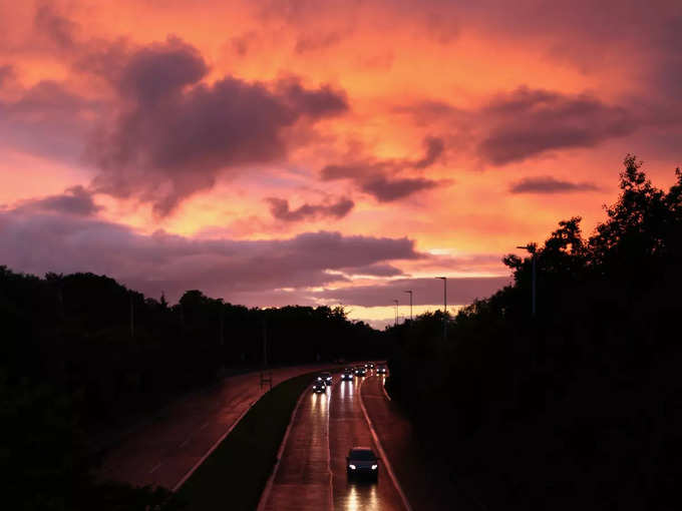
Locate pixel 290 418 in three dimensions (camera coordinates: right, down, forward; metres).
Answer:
(-4.29, 13.80, 68.62)

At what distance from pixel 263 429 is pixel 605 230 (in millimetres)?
28184

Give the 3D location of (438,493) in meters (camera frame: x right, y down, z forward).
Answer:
(4.40, 10.71, 36.44)

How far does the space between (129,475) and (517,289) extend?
27.6 meters

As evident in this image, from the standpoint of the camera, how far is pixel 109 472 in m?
40.1

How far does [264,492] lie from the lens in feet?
118

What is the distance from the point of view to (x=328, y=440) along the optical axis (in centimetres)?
5556

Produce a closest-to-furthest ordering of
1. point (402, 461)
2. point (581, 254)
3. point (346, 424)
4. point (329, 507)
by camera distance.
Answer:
point (329, 507) < point (402, 461) < point (581, 254) < point (346, 424)

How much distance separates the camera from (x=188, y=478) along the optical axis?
39.1 m

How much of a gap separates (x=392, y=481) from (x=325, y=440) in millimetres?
16480

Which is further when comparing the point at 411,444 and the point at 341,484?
the point at 411,444

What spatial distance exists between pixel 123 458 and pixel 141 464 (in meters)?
3.52

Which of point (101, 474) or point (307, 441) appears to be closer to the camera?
point (101, 474)

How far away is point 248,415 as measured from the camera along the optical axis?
229 feet

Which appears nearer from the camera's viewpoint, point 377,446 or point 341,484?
point 341,484

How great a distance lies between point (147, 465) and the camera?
1738 inches

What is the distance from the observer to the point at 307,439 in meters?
56.1

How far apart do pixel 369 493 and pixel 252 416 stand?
1340 inches

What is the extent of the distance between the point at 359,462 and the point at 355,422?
28.5m

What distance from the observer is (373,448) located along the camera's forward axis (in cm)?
5206

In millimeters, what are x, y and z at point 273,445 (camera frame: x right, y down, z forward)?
(-4323, 12137, 51750)

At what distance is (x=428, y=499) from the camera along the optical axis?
3494cm

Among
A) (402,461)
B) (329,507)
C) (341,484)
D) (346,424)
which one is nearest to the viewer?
(329,507)
